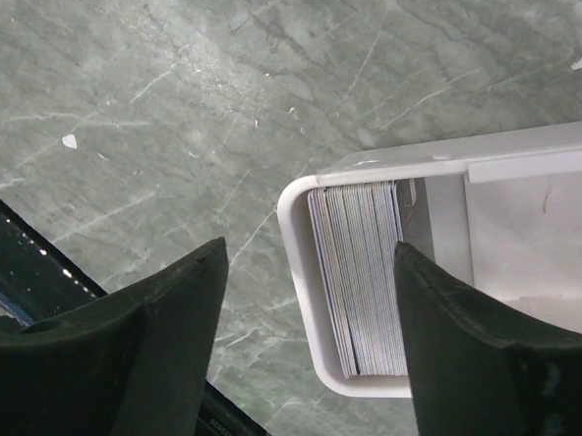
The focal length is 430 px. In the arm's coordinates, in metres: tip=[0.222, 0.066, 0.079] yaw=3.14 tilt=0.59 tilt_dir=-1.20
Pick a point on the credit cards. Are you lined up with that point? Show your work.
Credit cards: at (360, 279)
Spot straight below the gripper: (318, 236)
Gap right in the image ≈ 0.016 m
Gap up in the image ≈ -0.017 m
Image right, in the arm's axes = (cos(yaw), sin(yaw)) = (cos(3.14), sin(3.14)) = (-1.000, 0.002)
Image up, in the arm's axes = (-sin(yaw), cos(yaw)) = (-0.002, -1.000)
Move = gap right * image right + gap up * image up = 0.016 * (-1.000, 0.002) + (-0.017) * (-0.002, -1.000) = (-0.016, 0.017) m
Goal = tip + move = (0.222, 0.066) + (-0.016, 0.017) = (0.206, 0.083) m
Distance to move = sqrt((-0.016)^2 + 0.017^2) = 0.023 m
Lined up (within 0.02 m)? 0.023 >= 0.02, so no
